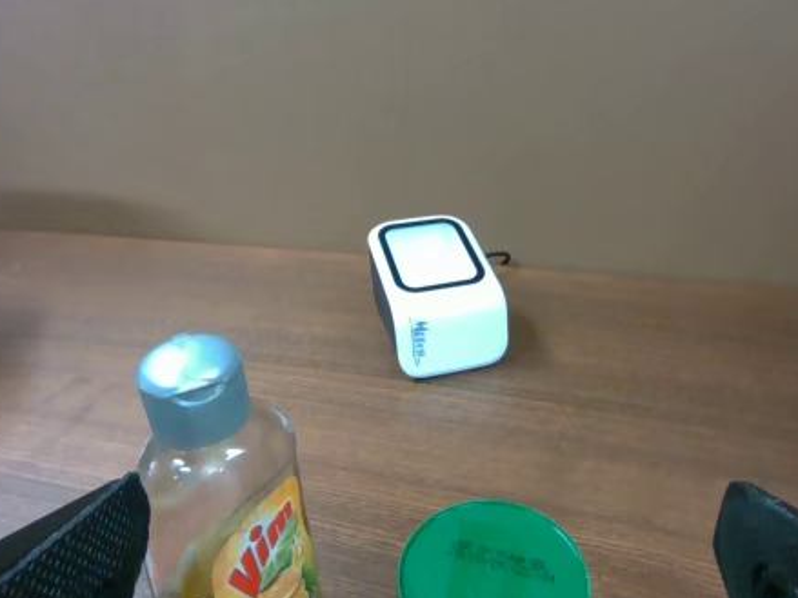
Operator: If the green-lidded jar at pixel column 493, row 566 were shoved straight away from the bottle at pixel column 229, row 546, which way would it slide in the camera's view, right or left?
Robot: right
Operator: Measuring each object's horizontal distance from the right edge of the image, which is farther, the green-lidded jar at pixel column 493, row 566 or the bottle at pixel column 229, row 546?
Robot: the bottle
